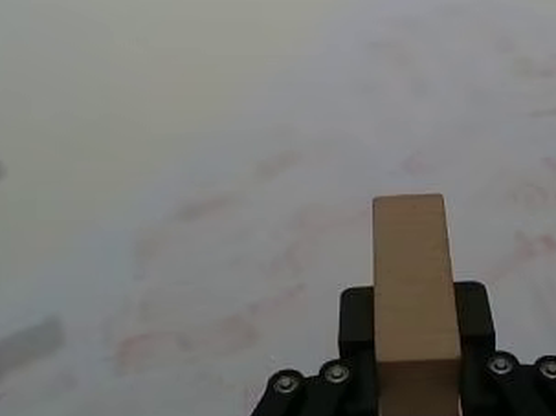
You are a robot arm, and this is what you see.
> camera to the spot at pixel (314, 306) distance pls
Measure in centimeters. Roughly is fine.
The depth is 23 cm.
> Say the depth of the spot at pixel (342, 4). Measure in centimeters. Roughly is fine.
Approximately 34 cm.
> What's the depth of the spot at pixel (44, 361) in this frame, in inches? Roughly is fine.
It's roughly 9 in from the lens.
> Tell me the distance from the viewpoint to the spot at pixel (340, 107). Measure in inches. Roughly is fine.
Roughly 12 in from the viewpoint.
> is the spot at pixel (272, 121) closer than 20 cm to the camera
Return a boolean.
False
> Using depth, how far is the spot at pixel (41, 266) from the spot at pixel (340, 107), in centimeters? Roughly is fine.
I'd say 12 cm.
